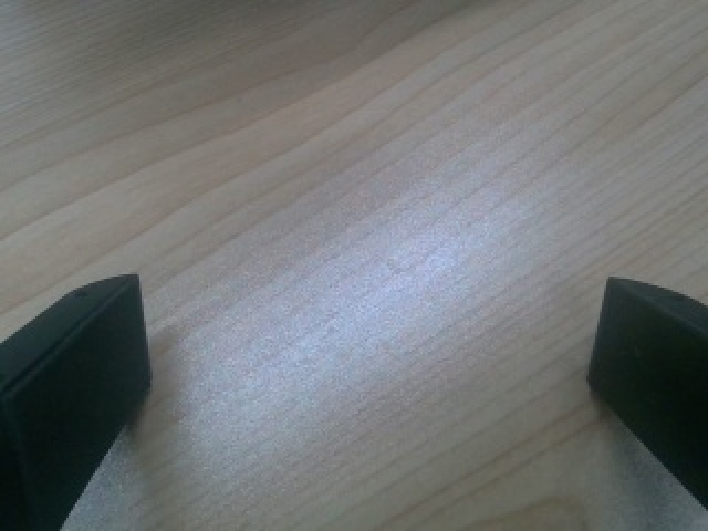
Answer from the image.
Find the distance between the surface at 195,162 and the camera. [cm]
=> 15.5 cm.
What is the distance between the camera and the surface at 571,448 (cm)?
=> 12.0 cm.
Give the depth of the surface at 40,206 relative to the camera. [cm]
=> 14.3 cm.
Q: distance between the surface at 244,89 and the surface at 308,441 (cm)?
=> 12.4 cm.
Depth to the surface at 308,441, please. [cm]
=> 11.6 cm.
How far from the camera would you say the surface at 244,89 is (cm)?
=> 17.2 cm.
